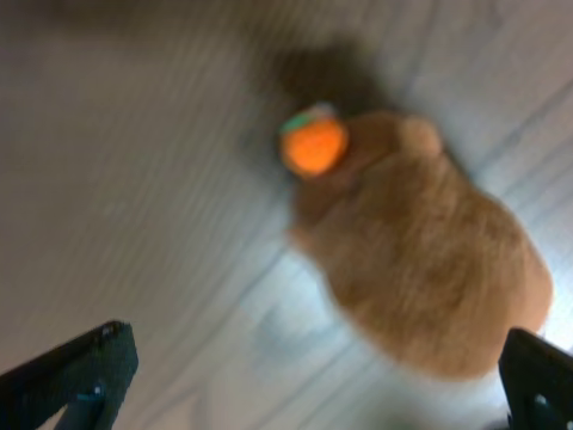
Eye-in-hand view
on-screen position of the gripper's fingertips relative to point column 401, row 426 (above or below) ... above
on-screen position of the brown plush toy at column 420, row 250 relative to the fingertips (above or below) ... above
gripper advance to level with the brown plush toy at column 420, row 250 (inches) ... 2.0
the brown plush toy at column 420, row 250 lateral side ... right
